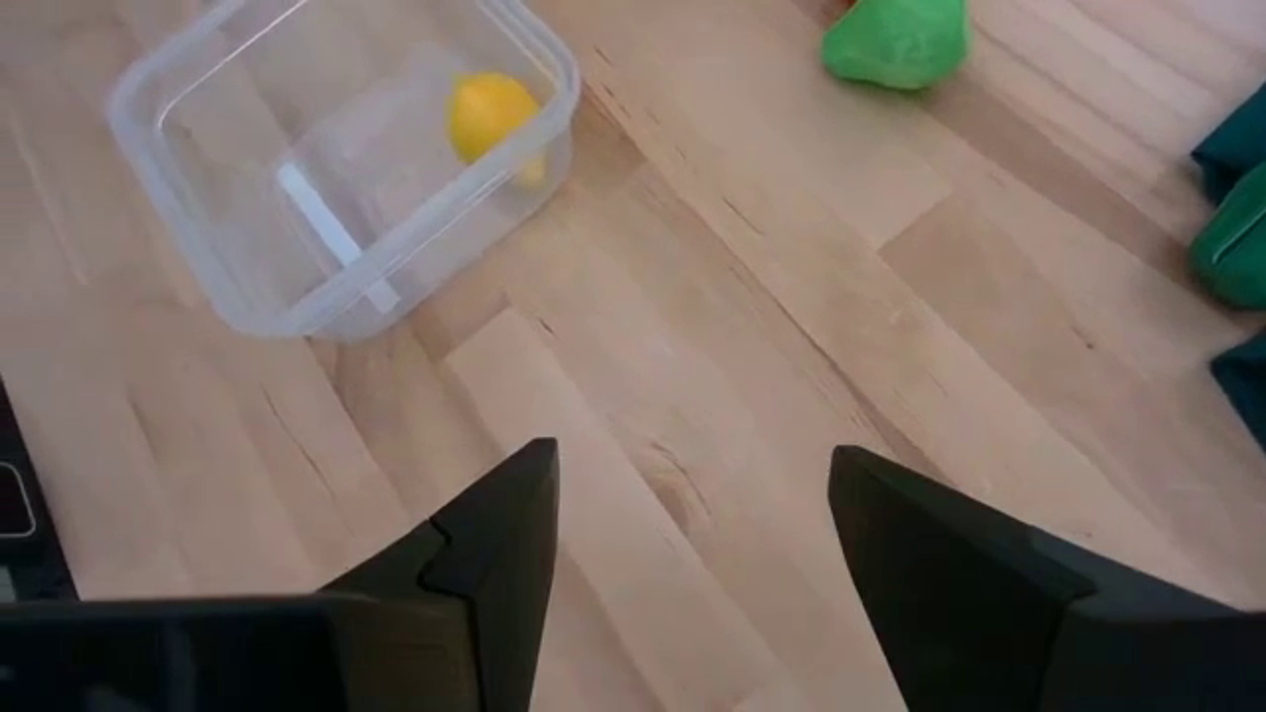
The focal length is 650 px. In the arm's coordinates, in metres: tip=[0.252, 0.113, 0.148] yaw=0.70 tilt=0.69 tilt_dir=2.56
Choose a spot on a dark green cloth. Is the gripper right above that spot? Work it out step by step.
Dark green cloth: pixel (1229, 155)
Going straight down, the gripper lands at: (744, 523)
Gap right in the picture ≈ 0.195 m
Gap up in the picture ≈ 0.138 m
Picture right, in the arm's axes = (cos(yaw), sin(yaw)) = (cos(0.70), sin(0.70)) = (0.765, 0.644)
Picture up, in the arm's axes = (-sin(yaw), cos(yaw)) = (-0.644, 0.765)
Move = gap right * picture right + gap up * picture up = 0.195 * (0.765, 0.644) + 0.138 * (-0.644, 0.765) = (0.060, 0.231) m
Target = tip + move = (0.252, 0.113) + (0.060, 0.231) = (0.312, 0.344) m
Distance to move = sqrt(0.060^2 + 0.231^2) = 0.239 m
Lined up (within 0.02 m)? 0.239 >= 0.02, so no
